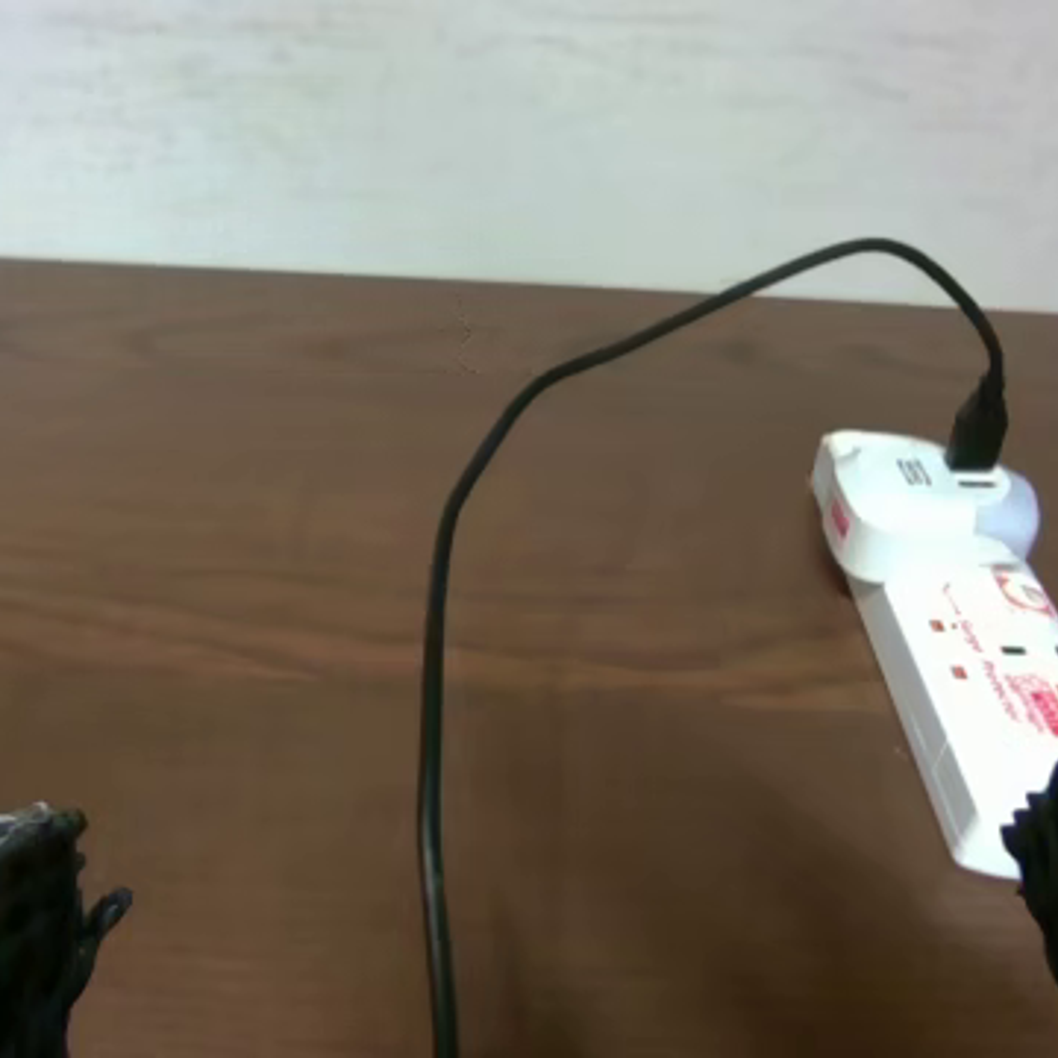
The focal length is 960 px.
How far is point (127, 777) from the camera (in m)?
0.287
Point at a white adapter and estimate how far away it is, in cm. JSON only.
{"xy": [997, 692], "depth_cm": 28.3}
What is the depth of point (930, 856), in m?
0.272
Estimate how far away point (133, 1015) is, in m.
0.231
